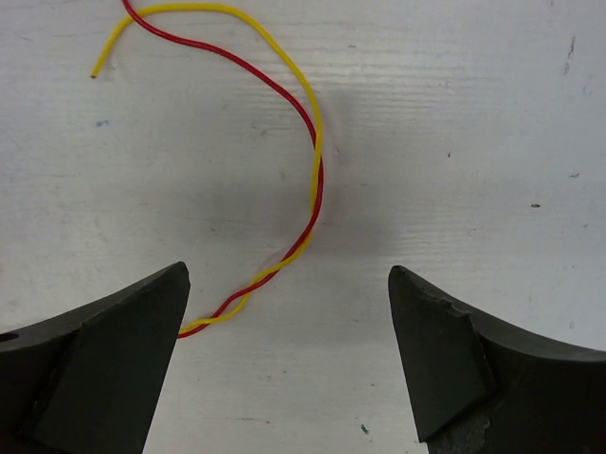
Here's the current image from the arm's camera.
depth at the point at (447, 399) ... 0.094 m
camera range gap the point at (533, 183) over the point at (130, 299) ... 0.081 m
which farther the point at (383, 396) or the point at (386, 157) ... The point at (383, 396)
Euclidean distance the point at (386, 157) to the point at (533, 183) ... 0.074 m
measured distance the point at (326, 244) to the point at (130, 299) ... 0.115 m
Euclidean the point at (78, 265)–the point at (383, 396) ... 0.197 m
